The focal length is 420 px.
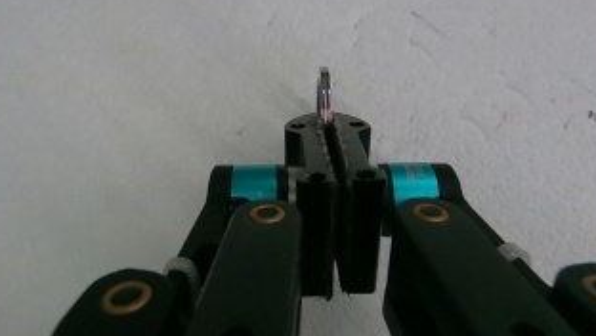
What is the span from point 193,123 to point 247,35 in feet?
0.113

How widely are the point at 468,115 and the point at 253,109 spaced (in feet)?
0.216

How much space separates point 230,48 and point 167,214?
5.6 cm

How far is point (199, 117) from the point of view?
12.3 cm

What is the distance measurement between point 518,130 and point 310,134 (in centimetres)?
7.0

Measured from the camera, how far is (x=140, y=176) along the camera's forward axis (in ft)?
0.382

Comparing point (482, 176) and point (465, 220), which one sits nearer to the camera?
point (465, 220)

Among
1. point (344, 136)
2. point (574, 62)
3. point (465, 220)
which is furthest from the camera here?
point (574, 62)

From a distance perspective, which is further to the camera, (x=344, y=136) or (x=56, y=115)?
(x=56, y=115)

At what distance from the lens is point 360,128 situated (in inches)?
3.93

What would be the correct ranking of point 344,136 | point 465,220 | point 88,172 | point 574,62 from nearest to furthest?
1. point 465,220
2. point 344,136
3. point 88,172
4. point 574,62

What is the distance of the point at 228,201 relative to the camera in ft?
0.284

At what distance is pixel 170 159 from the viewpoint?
11.9 cm

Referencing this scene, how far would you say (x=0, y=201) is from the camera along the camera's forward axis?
112 millimetres

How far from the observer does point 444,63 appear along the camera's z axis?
13.3cm

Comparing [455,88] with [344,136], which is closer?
[344,136]

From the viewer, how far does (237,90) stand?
12.7cm

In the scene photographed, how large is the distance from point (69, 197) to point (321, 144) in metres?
0.072

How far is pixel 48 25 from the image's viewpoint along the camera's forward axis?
0.429 ft

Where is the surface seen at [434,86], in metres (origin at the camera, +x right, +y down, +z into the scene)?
(0.043, -0.025, 0.131)

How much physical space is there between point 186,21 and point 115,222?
67 millimetres

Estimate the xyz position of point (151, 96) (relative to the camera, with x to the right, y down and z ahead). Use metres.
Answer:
(-0.044, -0.022, 0.125)

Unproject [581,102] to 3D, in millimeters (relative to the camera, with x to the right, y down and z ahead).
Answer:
(89, -21, 132)
